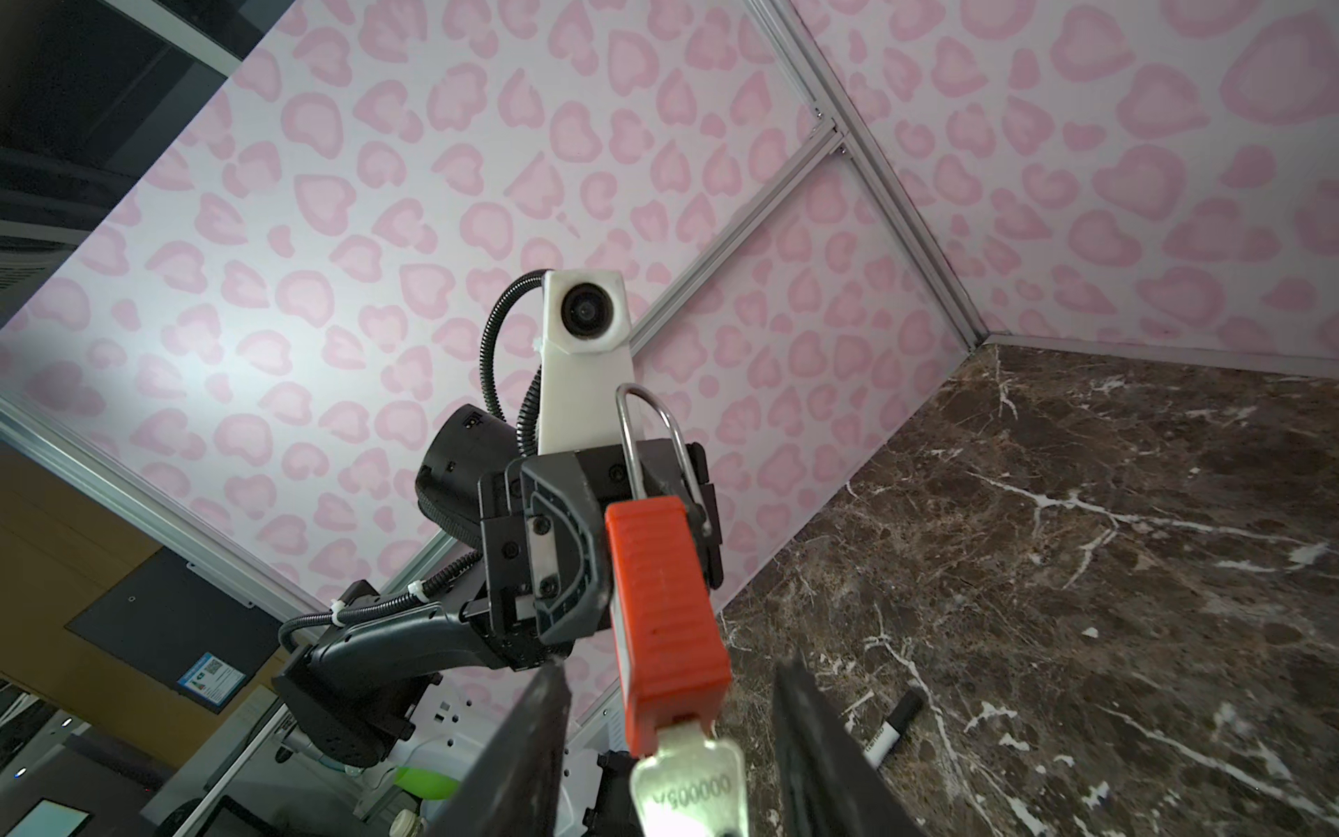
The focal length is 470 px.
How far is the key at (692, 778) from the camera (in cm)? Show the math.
True span ≈ 2.4 cm
Edges: (630, 778), (746, 778)
Apparent span = 746 - 630 = 116 px
Depth = focal length · true span / apparent span = 470 · 2.4 / 116 = 9.7 cm
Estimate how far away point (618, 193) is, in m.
0.670
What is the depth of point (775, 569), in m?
0.736
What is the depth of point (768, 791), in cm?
50.6
